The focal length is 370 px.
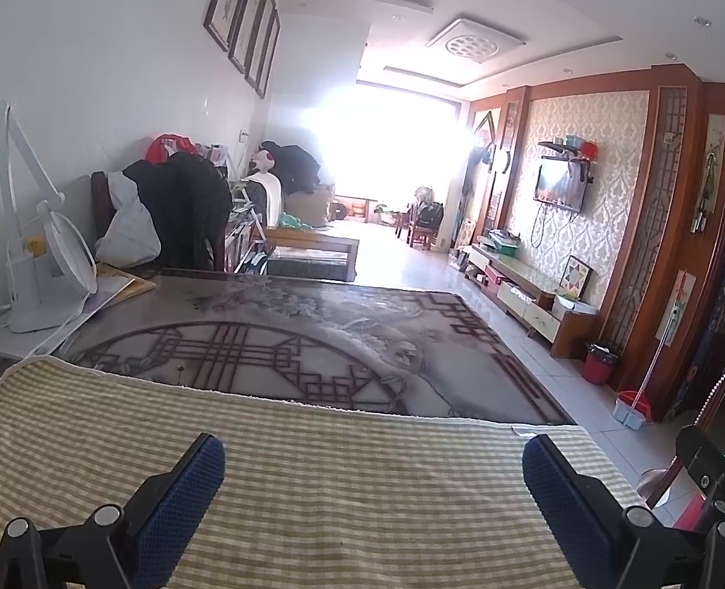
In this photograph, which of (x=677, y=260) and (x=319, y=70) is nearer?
(x=677, y=260)

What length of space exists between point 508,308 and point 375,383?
301.4 cm

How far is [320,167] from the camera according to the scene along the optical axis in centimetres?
373.7

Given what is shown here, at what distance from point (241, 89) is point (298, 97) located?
1305 millimetres

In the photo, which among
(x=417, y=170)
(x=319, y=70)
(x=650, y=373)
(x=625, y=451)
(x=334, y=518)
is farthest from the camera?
(x=417, y=170)

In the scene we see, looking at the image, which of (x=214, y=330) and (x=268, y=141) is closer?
(x=214, y=330)

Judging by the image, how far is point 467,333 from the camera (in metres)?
0.655

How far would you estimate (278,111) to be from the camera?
3.302m

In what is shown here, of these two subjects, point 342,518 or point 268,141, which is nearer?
point 342,518

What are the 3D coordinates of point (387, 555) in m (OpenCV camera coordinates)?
(0.017, 0.188, 0.221)

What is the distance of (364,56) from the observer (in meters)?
3.851

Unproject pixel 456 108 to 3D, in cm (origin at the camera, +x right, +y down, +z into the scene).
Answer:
(136.4, -281.5, 495.3)

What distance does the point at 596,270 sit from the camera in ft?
8.395

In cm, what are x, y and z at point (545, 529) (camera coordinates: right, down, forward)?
(16.2, 20.2, 24.9)

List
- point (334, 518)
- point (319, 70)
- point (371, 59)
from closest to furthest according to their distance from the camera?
1. point (334, 518)
2. point (319, 70)
3. point (371, 59)

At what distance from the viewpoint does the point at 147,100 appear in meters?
0.885

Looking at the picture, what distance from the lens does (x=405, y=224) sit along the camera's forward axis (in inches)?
213.60

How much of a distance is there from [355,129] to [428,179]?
1.294 metres

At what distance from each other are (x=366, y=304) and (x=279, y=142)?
10.861ft

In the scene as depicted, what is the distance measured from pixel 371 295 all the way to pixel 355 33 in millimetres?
3379

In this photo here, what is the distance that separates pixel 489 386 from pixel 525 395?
0.056 meters

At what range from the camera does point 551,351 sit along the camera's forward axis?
2485mm

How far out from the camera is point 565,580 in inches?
7.66
